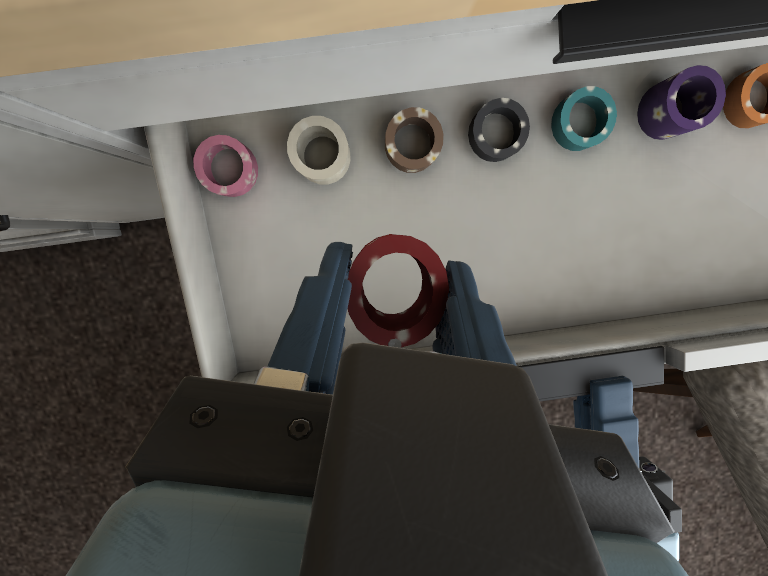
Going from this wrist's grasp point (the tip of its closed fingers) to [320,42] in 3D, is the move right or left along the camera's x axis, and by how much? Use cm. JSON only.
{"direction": "left", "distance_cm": 3.3}

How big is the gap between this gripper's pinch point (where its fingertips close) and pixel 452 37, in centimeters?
11.6

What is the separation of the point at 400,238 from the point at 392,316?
1.76 inches

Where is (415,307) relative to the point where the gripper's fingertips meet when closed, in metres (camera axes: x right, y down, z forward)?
(0.010, 0.014, 0.004)

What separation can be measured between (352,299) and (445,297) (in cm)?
3.7

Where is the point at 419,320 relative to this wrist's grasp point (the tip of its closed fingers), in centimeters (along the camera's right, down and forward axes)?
(1.0, 1.8, -1.5)

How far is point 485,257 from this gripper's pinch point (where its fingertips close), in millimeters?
176

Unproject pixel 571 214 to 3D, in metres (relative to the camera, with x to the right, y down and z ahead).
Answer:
(0.165, -0.065, 0.306)

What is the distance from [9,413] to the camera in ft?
2.872

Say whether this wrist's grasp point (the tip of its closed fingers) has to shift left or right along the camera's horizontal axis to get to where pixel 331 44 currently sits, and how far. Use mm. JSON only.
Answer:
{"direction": "left", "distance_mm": 28}

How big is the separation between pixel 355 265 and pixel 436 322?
0.040 meters

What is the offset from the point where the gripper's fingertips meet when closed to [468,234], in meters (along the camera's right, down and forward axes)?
(0.069, -0.043, 0.148)

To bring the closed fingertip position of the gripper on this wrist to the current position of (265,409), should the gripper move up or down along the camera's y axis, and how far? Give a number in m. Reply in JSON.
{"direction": "down", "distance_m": 0.028}

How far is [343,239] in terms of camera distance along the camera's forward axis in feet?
0.995

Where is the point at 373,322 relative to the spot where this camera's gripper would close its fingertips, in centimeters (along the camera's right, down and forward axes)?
(-0.9, 1.8, -1.8)

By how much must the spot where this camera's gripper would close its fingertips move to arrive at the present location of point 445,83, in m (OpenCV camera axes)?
(0.033, -0.122, 0.058)

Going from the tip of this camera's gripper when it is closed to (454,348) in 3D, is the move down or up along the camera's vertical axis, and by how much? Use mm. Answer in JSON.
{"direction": "down", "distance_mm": 24}

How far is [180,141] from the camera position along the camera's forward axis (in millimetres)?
274

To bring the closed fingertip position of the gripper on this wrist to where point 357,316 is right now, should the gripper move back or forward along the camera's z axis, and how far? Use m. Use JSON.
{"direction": "back", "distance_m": 0.018}

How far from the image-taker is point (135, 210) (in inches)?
25.24
